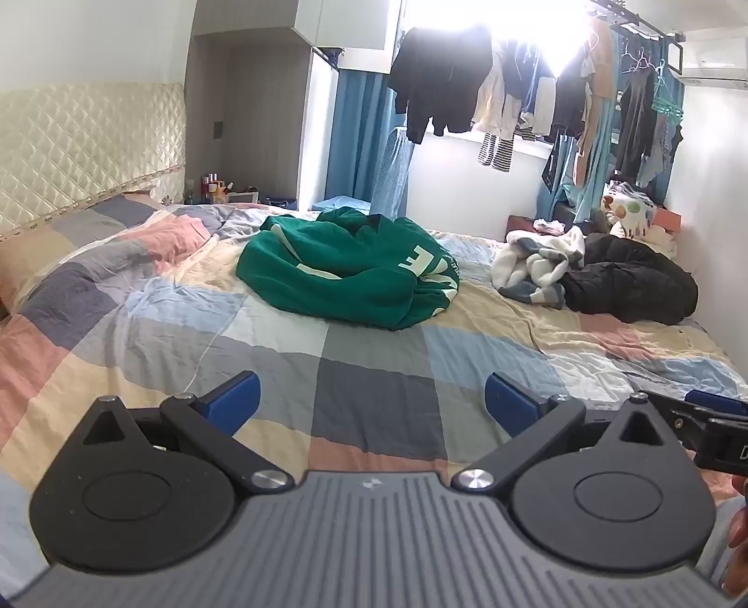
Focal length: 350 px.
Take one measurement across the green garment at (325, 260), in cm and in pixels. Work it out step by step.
Physical size ≈ 54.9 cm
Endpoints: (246, 245), (458, 286)
Size in pixels = sqrt((458 - 246)^2 + (286 - 245)^2) = 216 px
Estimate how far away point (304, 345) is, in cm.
61.3
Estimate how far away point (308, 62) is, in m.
1.50
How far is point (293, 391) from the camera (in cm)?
50.1
